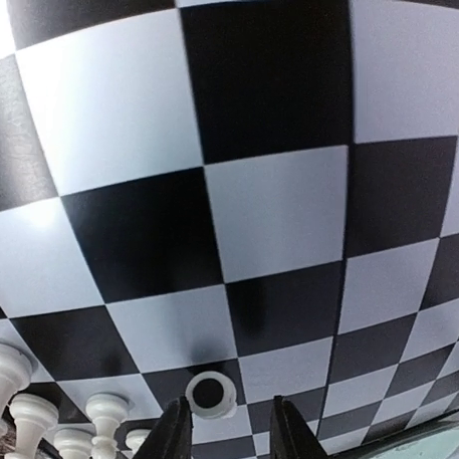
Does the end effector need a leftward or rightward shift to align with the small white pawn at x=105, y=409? left
